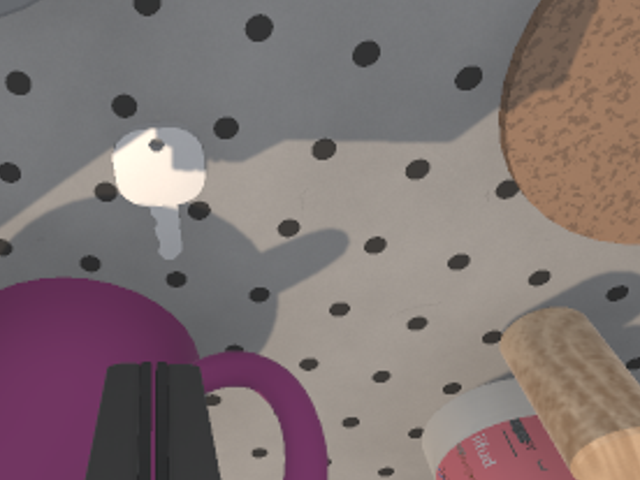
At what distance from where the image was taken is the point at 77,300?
0.166m

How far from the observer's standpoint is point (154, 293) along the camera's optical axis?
0.600 feet

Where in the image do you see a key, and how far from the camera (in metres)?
[161, 175], 0.154 metres

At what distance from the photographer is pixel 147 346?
6.64 inches

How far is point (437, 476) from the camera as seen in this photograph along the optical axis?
0.240m

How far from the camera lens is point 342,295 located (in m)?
0.198

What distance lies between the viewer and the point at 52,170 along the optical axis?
14.9cm

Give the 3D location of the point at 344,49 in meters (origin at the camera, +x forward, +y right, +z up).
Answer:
(0.148, 0.004, 0.046)

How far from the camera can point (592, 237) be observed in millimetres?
196

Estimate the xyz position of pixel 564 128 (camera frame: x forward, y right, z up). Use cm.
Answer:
(17.0, 5.7, 2.9)

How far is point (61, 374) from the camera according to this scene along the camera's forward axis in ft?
0.476
